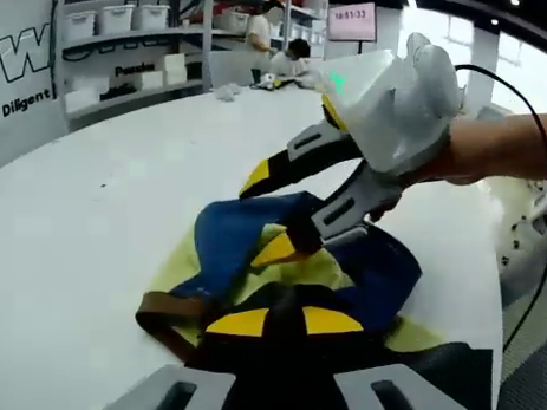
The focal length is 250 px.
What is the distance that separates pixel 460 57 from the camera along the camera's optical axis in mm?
3263

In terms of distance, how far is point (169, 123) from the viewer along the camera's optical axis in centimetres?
68.9

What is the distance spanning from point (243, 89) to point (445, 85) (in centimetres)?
137.8

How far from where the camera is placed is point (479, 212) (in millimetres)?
330

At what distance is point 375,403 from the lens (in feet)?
0.144

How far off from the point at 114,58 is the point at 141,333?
2.797 metres

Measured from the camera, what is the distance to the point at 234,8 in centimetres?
266.7

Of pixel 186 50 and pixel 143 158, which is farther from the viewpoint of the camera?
pixel 186 50

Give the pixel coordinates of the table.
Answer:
(54,234)

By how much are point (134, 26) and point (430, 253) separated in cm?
248.0

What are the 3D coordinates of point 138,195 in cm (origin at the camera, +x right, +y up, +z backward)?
(-20.6, 1.3, -34.4)

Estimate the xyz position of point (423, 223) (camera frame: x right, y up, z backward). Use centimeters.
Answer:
(20.8, -2.8, -30.3)

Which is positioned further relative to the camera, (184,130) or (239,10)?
(239,10)

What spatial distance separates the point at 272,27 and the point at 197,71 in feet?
4.307

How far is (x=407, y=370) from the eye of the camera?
0.054 m

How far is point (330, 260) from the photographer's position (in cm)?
21.8

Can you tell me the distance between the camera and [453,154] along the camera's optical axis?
146 mm

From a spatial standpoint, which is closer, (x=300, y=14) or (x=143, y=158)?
(x=143, y=158)
